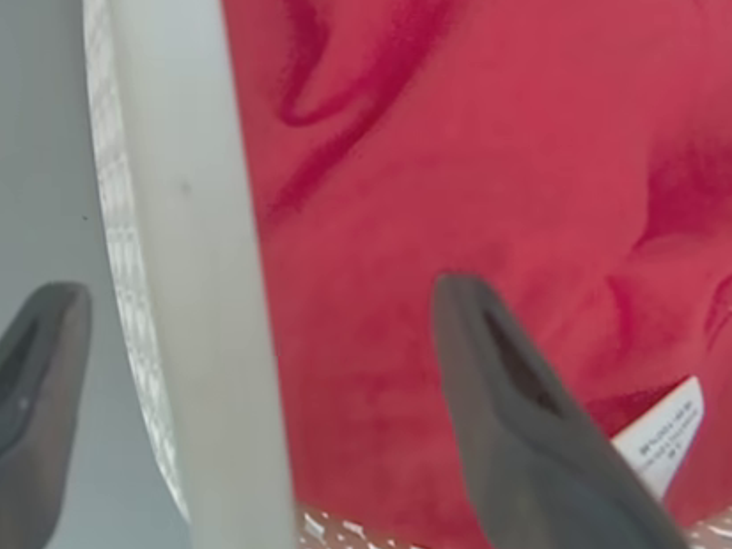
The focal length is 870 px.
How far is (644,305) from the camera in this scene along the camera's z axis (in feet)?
0.67

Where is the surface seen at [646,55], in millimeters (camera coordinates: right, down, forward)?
(63, -50, 198)

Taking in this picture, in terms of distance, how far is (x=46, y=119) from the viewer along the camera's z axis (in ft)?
0.68

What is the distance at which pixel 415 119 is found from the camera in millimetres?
193

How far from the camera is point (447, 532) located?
0.693 ft

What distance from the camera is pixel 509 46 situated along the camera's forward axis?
0.19 meters

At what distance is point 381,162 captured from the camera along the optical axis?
0.19m

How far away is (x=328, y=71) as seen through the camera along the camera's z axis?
0.19m

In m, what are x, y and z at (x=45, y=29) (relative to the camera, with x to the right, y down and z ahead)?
(-0.081, -0.062, 0.203)

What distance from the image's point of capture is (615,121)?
0.651 feet

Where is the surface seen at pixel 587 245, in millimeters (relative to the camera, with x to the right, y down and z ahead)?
(49, -7, 200)

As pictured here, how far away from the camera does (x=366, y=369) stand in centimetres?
20.4
